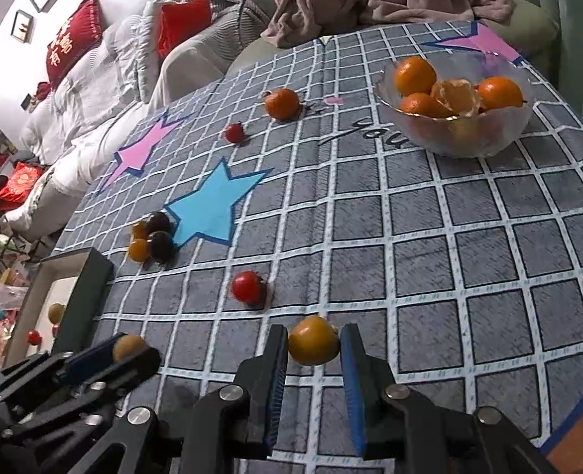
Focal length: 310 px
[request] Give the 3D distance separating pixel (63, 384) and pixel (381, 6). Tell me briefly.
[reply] Roughly 93.7 cm in a straight line.
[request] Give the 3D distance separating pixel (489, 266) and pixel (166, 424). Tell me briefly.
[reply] Roughly 17.0 cm in a straight line.
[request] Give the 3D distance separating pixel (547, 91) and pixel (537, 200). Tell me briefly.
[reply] Roughly 15.9 cm in a straight line.
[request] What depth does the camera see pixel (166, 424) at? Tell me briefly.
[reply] Close to 6.7 cm.
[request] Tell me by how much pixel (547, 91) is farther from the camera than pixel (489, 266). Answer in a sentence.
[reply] It's 5.2 cm farther away.
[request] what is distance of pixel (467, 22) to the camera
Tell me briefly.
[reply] About 34.8 cm.
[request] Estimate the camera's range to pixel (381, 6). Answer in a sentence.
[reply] I'd say 62.3 cm.
